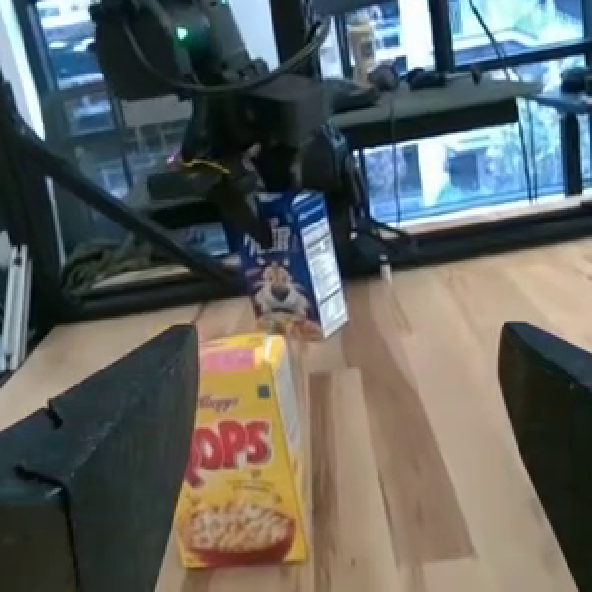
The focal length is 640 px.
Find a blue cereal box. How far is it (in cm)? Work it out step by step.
Location: (291, 269)
Endpoints: (275, 195), (304, 340)
Size in the image = sqrt((304 - 275)^2 + (340 - 195)^2) = 148 px
Physical size: about 12.6 cm
Depth = focal length * physical size / size in the image = 640 * 12.6 / 148 = 54.5 cm
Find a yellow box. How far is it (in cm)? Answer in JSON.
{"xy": [242, 496], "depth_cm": 34.6}
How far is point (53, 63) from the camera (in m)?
3.769
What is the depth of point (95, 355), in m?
0.685
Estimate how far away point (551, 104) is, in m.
2.684
